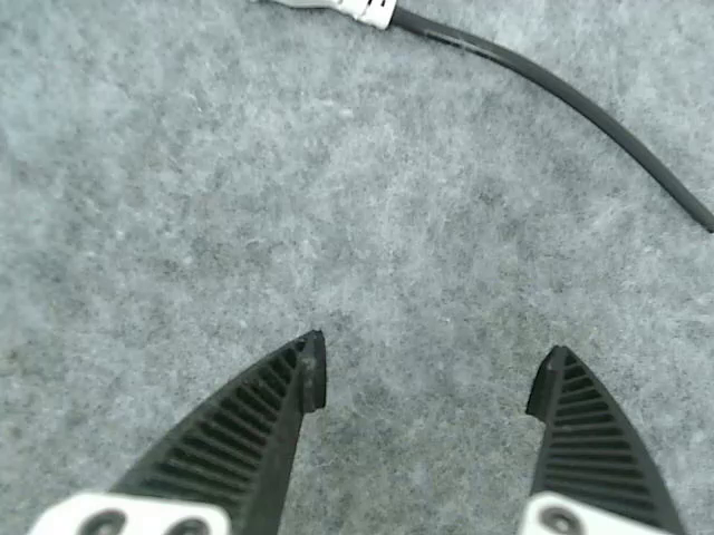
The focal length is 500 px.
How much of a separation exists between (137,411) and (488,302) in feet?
0.31

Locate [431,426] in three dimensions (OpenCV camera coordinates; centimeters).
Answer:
(1.7, 4.4, 13.8)

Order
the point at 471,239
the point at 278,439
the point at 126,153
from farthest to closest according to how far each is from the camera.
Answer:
1. the point at 471,239
2. the point at 126,153
3. the point at 278,439

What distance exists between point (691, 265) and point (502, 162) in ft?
0.24

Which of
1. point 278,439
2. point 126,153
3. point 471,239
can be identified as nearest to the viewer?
point 278,439

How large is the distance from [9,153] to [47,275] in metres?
0.03

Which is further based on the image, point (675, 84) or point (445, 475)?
point (675, 84)

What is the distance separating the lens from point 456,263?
0.462ft

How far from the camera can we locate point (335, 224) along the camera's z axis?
0.433ft

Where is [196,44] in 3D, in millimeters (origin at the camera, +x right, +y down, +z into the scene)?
(-42, -55, 124)

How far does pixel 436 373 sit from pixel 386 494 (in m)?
0.04

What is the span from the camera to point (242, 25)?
0.13 m

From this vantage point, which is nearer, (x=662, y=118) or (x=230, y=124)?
(x=230, y=124)

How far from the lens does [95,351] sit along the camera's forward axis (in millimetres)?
118

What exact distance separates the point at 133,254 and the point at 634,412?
0.15 m

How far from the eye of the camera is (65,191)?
0.12m

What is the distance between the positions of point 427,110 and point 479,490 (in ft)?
0.35

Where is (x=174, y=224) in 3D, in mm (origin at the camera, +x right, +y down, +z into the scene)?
(-47, -10, 122)

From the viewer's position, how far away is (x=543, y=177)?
148mm

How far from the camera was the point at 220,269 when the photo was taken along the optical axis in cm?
12.5

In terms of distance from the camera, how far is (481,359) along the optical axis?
0.467 ft

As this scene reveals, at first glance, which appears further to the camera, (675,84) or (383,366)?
(675,84)

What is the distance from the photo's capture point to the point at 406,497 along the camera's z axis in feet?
0.45
